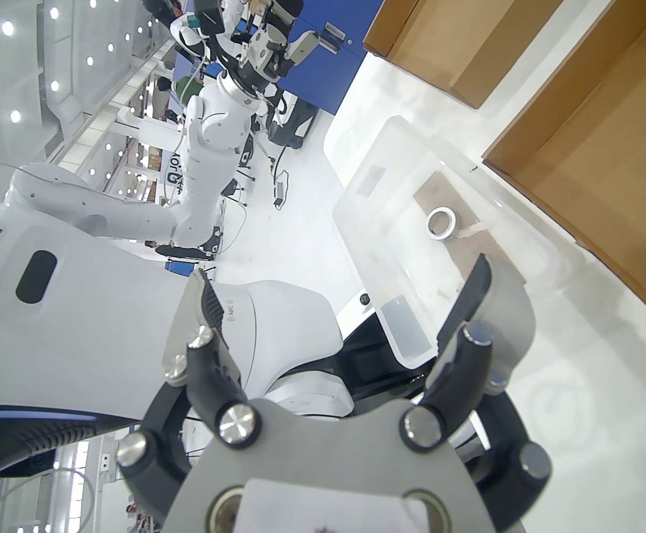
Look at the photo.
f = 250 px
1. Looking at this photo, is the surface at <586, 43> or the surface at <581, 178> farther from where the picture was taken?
the surface at <581, 178>
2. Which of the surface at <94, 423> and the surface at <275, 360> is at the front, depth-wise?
the surface at <94, 423>
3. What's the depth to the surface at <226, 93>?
approx. 397 millimeters
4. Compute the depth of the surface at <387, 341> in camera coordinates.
approx. 923 millimeters
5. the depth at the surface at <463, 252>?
approx. 342 millimeters
